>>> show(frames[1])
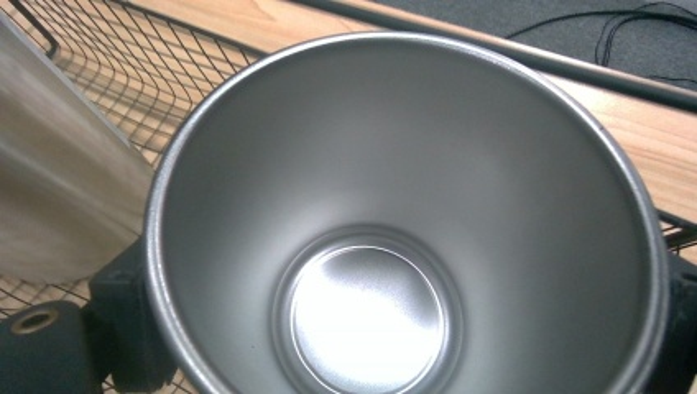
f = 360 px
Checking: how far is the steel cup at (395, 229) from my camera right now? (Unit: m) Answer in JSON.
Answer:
{"answer_m": 0.124}
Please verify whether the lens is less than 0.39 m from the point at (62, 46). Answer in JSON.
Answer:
{"answer": true}
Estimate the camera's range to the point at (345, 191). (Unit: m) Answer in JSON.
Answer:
{"answer_m": 0.114}
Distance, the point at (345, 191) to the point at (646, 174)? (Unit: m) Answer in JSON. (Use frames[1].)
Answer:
{"answer_m": 0.192}
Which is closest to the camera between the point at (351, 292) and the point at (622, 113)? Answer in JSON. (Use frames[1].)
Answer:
{"answer": "point at (351, 292)"}
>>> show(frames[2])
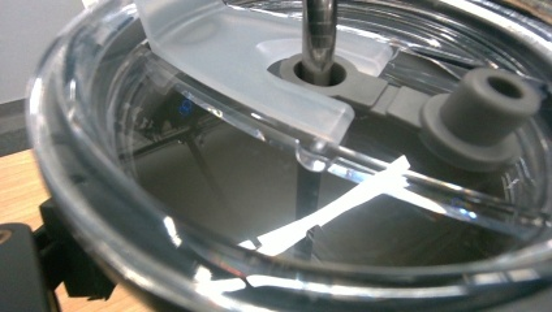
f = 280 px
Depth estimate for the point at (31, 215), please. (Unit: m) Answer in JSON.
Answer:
{"answer_m": 0.318}
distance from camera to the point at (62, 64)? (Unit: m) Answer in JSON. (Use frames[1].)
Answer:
{"answer_m": 0.255}
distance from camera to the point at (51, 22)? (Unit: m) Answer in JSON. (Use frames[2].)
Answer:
{"answer_m": 1.322}
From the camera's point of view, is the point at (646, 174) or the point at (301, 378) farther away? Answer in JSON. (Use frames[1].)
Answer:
{"answer": "point at (646, 174)"}
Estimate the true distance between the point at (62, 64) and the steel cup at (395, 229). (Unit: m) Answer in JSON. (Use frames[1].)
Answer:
{"answer_m": 0.278}
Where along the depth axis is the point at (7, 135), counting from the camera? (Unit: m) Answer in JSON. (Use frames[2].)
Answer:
{"answer_m": 1.318}
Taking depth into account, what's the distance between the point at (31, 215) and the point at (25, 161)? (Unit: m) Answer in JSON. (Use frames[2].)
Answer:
{"answer_m": 0.100}
